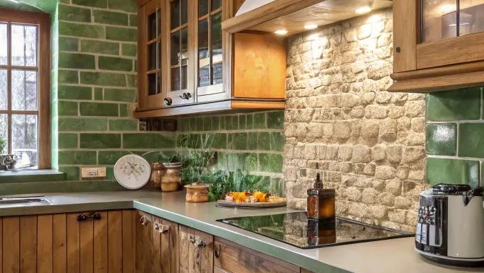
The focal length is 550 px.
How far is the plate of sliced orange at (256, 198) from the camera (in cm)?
298.8
